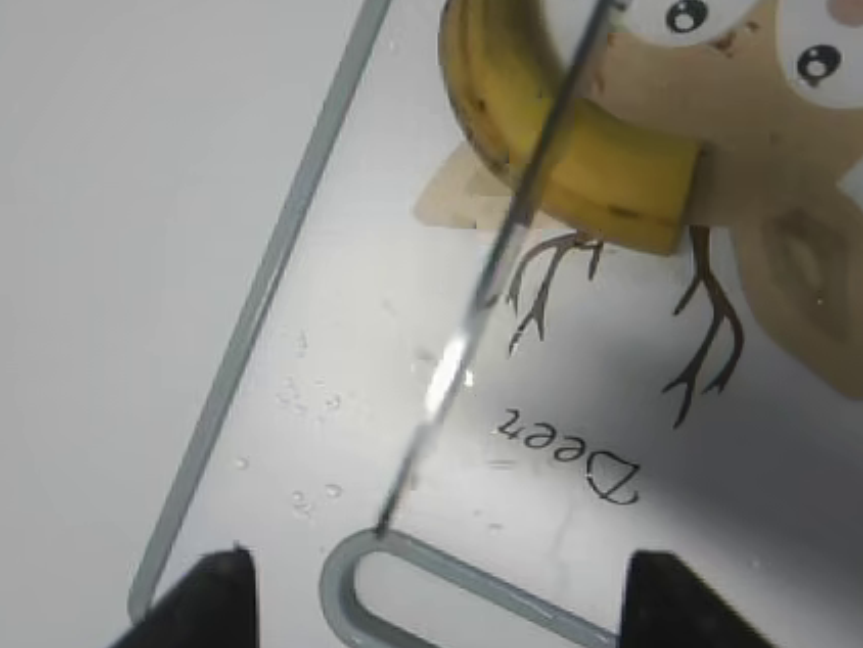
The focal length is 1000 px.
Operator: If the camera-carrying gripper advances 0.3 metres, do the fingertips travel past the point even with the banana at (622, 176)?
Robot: Yes
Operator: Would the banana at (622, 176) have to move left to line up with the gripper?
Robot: Yes
